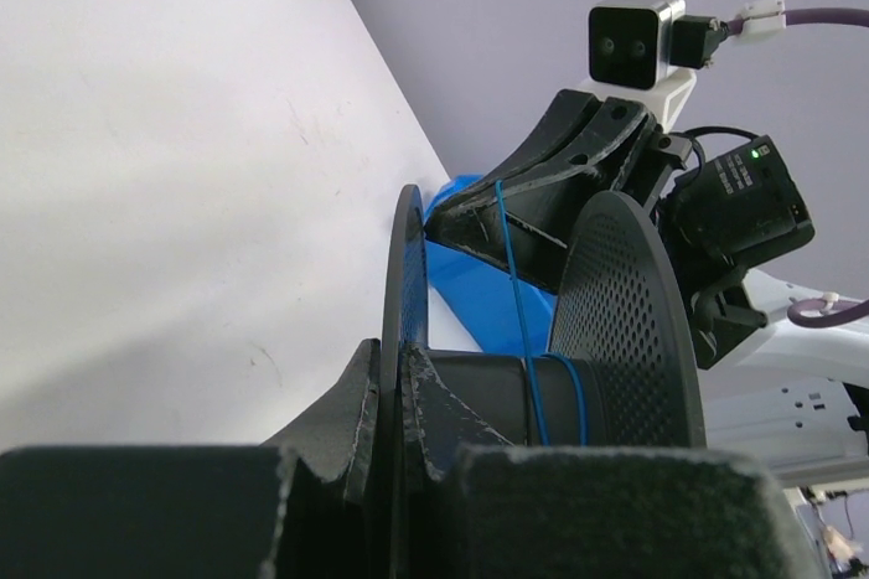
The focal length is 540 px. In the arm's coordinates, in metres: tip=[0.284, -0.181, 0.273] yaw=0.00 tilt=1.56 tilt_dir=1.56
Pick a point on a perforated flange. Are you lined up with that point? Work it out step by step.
Perforated flange: pixel (619, 327)
Going straight down, the gripper lands at: (49, 520)
Offset right in the image ≈ 0.048 m
Offset up in the image ≈ 0.013 m
Image right, in the arm's axes = (cos(yaw), sin(yaw)) = (cos(0.00), sin(0.00)) = (1.000, 0.000)
Image up, in the arm's axes = (-sin(yaw), cos(yaw)) = (0.000, 1.000)
Move = offset right × image right + offset up × image up = 0.048 × (1.000, 0.000) + 0.013 × (0.000, 1.000) = (0.048, 0.013) m
Target = tip + move = (0.284, -0.181) + (0.048, 0.013) = (0.332, -0.168) m
Distance to move = √(0.048² + 0.013²) = 0.050 m
Lined up (within 0.02 m)? 0.050 ≥ 0.02, so no
